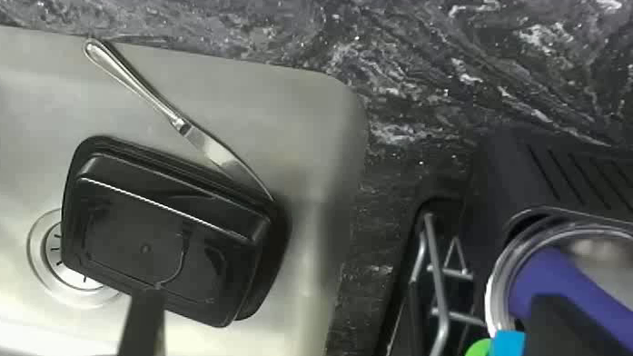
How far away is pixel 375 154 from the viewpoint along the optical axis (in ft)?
1.472

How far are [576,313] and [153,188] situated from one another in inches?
20.05

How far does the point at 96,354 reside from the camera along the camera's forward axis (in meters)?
0.720

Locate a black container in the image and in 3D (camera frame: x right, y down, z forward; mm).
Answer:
[173,232], at (-136, 51, 618)

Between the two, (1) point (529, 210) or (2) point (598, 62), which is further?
(2) point (598, 62)

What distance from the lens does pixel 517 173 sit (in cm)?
32.0

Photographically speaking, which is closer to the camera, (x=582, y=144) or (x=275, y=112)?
(x=582, y=144)

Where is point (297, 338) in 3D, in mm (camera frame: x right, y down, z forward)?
(-20, 167, 686)

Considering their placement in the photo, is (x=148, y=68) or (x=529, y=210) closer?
(x=529, y=210)

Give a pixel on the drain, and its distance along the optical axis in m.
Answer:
[54,272], 0.685 m

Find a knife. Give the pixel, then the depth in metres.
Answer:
(182, 123), 0.609 metres

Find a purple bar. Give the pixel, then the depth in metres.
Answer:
(607, 303), 0.290 metres

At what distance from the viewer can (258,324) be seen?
0.687 meters

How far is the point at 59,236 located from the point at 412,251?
0.391 m

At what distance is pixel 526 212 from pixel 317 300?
40.7cm

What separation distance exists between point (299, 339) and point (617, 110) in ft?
1.267

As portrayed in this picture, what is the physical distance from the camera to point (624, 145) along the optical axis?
42.6 centimetres

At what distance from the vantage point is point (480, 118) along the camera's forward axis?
0.432 m

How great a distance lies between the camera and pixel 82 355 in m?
0.717

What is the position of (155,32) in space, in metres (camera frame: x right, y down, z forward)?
(-0.106, -0.096, 0.437)

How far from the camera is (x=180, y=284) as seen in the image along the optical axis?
2.088ft
